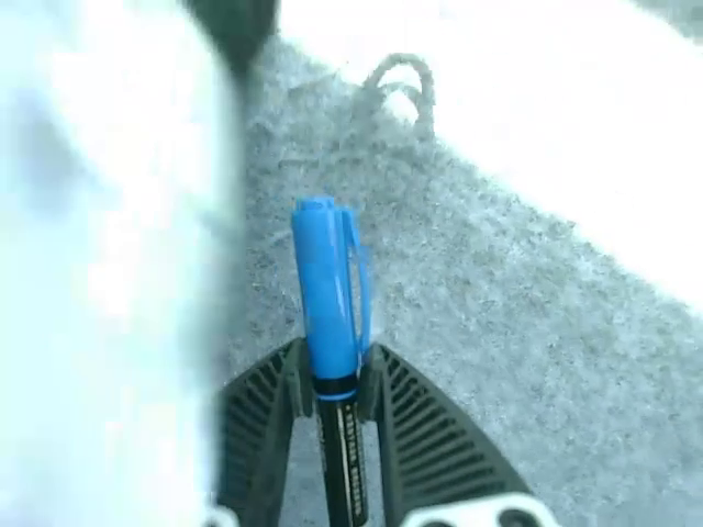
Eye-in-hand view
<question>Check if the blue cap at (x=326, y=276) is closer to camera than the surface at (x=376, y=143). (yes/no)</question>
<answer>Yes</answer>
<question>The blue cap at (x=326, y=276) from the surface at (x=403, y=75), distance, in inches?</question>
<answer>4.1 in</answer>
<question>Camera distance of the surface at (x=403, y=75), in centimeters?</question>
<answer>18.9 cm</answer>
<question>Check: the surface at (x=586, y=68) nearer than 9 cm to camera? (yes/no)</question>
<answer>No</answer>
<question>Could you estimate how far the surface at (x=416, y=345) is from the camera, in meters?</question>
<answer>0.206 m</answer>
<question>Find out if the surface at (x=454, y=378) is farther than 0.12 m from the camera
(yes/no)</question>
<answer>Yes</answer>
